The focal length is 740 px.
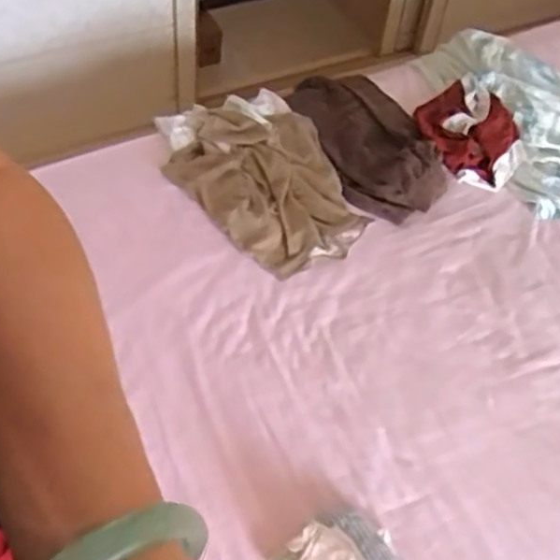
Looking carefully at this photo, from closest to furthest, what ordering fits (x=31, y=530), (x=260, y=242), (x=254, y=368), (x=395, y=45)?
1. (x=31, y=530)
2. (x=254, y=368)
3. (x=260, y=242)
4. (x=395, y=45)

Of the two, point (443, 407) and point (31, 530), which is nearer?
point (31, 530)

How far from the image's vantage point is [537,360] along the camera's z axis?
1067 millimetres

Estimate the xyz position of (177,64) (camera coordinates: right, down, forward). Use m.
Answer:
(-0.235, -0.492, 1.633)

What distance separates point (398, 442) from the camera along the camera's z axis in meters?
0.970

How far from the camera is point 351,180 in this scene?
4.012 ft

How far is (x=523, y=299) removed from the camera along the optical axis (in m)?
1.117

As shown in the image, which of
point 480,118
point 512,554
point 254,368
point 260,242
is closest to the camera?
point 512,554

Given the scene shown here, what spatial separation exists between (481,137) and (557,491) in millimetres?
600

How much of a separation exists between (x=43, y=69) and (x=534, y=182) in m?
1.006

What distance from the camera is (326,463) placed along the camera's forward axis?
95.0 cm

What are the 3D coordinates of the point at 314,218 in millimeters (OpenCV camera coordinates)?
(53, -98, 1155)

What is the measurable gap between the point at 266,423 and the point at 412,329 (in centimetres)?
25.9

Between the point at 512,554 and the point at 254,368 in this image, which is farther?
the point at 254,368

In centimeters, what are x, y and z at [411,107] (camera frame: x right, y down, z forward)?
(24.3, -31.9, 134.1)

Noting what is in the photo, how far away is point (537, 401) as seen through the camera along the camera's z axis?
103.1 centimetres

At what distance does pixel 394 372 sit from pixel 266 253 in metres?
0.255

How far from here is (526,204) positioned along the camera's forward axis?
1.231 m

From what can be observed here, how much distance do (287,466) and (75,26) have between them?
1001mm

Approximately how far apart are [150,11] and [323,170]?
0.576 m

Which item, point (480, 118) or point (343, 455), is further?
point (480, 118)

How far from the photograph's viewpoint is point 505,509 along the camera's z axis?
0.931 meters

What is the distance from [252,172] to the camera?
120.3cm
